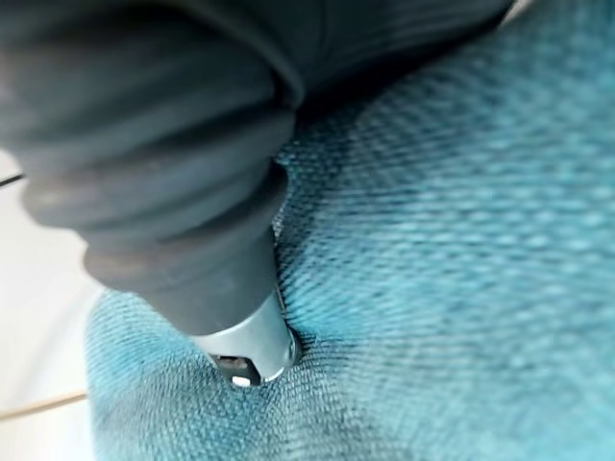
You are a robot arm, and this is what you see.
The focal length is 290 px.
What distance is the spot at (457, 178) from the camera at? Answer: 0.064 meters.
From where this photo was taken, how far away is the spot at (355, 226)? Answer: 0.076 meters.
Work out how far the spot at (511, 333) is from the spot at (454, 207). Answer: 0.028 meters.
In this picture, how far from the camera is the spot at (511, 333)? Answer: 0.054 meters.
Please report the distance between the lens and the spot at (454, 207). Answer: 0.066 meters.
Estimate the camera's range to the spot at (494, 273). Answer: 0.058 meters.
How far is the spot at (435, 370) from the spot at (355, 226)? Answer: 0.038 meters.
